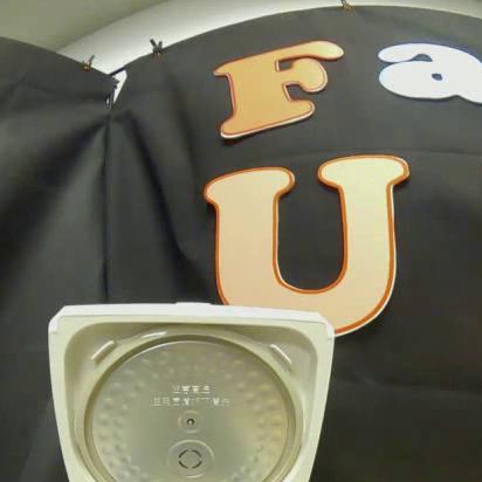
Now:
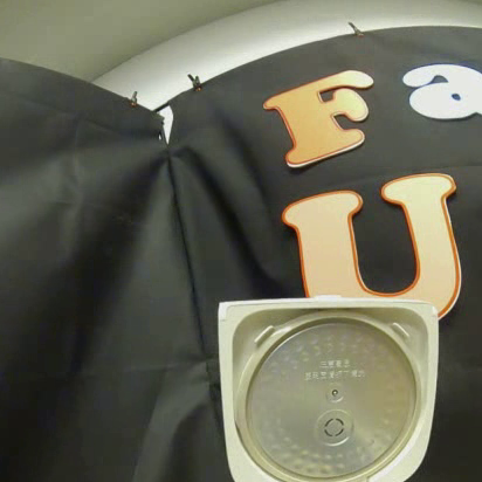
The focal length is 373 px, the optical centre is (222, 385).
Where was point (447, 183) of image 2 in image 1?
[399, 167]
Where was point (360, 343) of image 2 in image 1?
[224, 367]
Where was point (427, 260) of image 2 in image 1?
[357, 255]
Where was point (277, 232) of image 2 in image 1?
[199, 208]
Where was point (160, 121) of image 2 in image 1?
[113, 84]
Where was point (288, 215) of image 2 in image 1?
[210, 191]
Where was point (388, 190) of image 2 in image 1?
[327, 169]
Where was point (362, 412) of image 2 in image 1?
[224, 445]
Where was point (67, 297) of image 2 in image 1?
out of view
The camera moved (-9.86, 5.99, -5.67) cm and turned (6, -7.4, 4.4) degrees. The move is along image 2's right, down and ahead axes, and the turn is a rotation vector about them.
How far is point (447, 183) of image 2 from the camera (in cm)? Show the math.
In image 1: (399, 167)
Lens distortion: too large to triangulate
Estimated depth ≈ 44.0 cm
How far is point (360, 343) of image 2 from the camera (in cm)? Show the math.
In image 1: (224, 367)
Lens distortion: too large to triangulate
Estimated depth ≈ 35.9 cm
